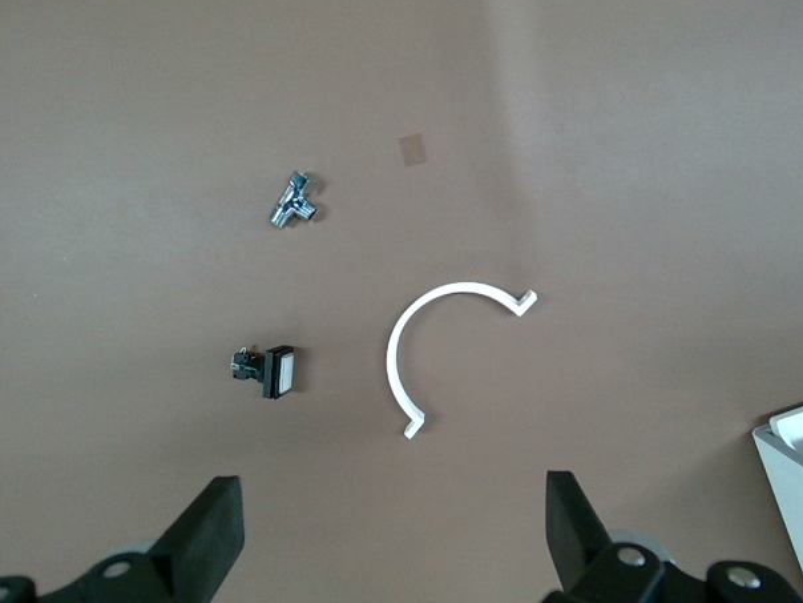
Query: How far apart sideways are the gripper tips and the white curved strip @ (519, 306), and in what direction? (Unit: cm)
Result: 10.0cm right
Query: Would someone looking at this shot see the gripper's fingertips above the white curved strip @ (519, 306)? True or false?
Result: false
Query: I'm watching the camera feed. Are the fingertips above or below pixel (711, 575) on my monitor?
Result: above
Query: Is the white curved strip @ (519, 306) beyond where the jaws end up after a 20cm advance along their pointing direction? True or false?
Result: true
